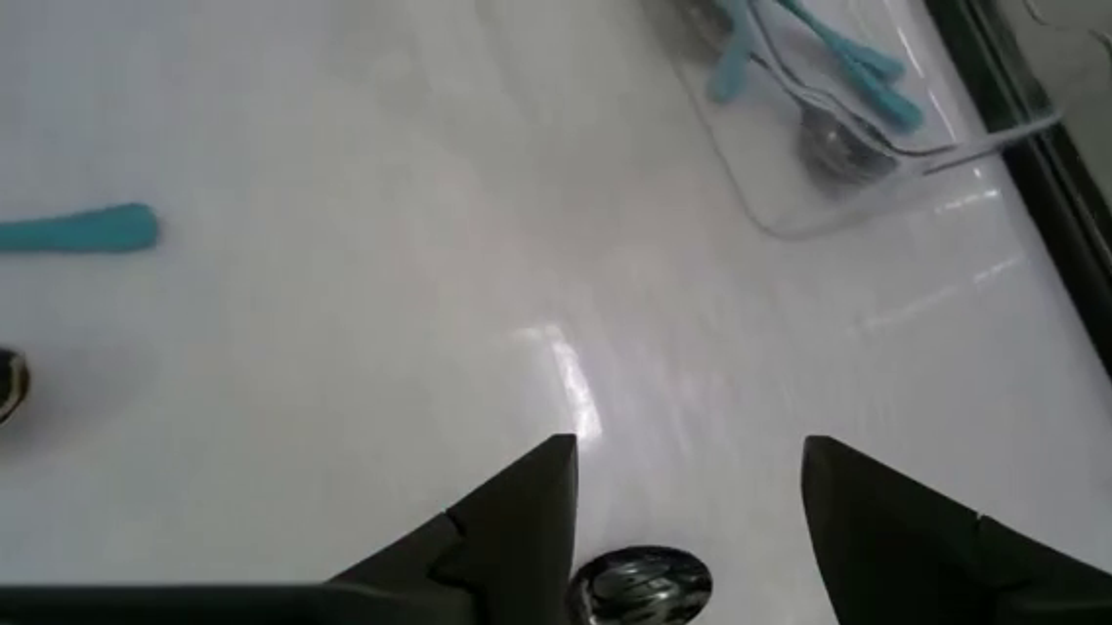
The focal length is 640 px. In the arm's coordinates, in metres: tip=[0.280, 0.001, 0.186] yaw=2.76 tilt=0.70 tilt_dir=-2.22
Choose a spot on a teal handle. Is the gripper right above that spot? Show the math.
Teal handle: at (120, 227)
Spot straight below the gripper: (559, 524)
Gap right in the image ≈ -0.195 m
Gap up in the image ≈ 0.118 m
Image right, in the arm's axes = (cos(yaw), sin(yaw)) = (cos(2.76), sin(2.76)) = (-0.928, 0.372)
Image up, in the arm's axes = (-sin(yaw), cos(yaw)) = (-0.372, -0.928)
Move = gap right × image right + gap up × image up = -0.195 × (-0.928, 0.372) + 0.118 × (-0.372, -0.928) = (0.137, -0.182) m
New position = tip + move = (0.280, 0.001) + (0.137, -0.182) = (0.417, -0.181) m
Distance to move = √(0.137² + (-0.182)²) = 0.228 m
Lined up (within 0.02 m)? 0.228 ≥ 0.02, so no
